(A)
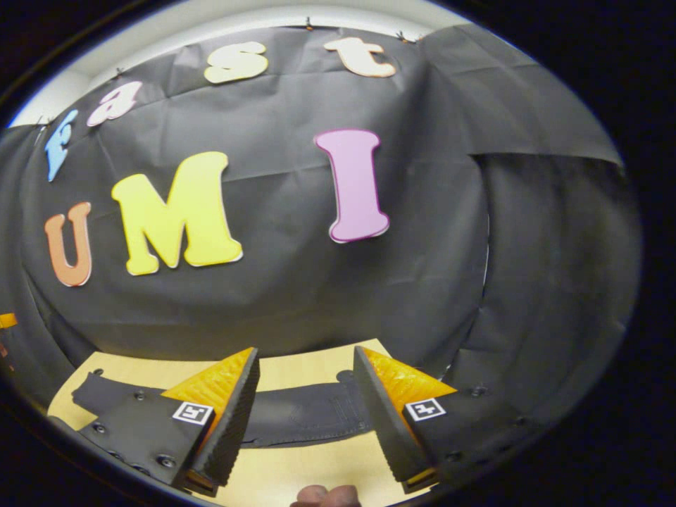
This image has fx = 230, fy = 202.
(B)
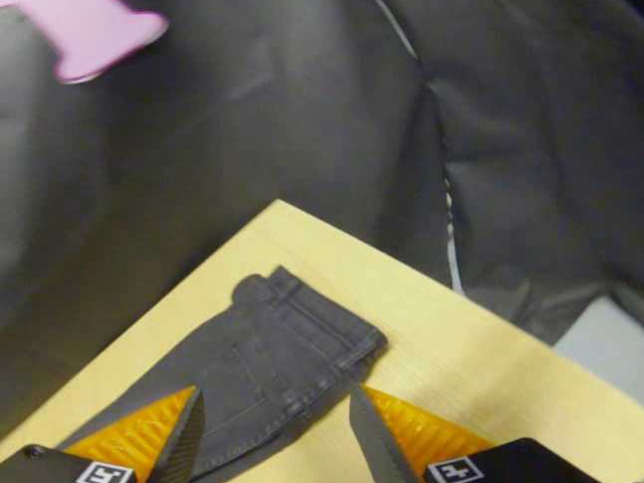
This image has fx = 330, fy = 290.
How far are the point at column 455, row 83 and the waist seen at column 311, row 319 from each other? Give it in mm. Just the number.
583
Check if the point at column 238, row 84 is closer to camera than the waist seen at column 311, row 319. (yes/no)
no
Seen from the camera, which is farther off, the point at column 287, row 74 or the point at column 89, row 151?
point at column 287, row 74
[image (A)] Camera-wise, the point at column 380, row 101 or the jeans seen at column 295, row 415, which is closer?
jeans seen at column 295, row 415
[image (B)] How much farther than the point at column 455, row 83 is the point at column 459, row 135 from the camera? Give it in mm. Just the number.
91
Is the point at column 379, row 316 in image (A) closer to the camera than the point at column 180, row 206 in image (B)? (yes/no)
no
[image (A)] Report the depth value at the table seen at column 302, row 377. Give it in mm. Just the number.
472
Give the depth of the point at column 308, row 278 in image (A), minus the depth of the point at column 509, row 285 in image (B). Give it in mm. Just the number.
-314
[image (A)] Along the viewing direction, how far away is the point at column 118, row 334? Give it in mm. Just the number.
376
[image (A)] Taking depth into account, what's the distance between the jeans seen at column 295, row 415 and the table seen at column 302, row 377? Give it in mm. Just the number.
133
